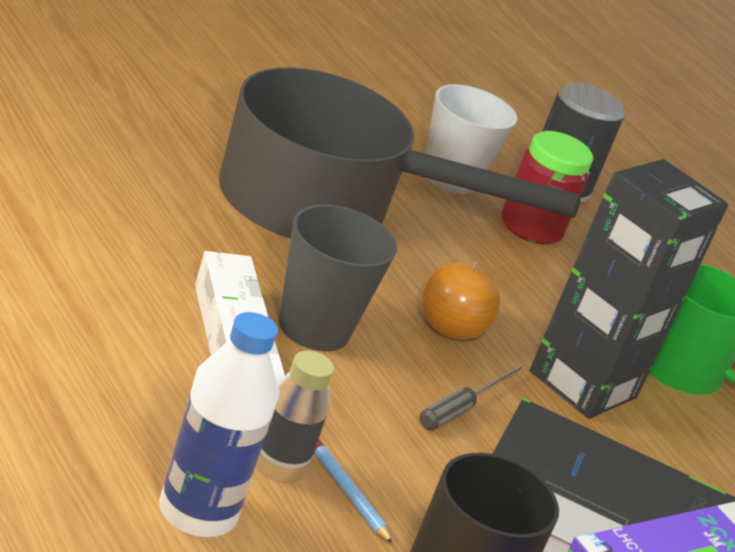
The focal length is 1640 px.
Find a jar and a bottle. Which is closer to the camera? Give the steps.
Jar: at (553, 169), depth ≈ 160.3 cm
Bottle: at (223, 431), depth ≈ 110.6 cm
Compare the depths: 110.6 < 160.3
Closer: bottle
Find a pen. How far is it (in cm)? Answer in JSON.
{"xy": [351, 491], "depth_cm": 123.1}
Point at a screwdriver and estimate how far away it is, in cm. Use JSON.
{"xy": [454, 405], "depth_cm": 134.6}
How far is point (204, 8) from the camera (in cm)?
188.5
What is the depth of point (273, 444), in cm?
121.5
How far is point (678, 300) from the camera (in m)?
1.404
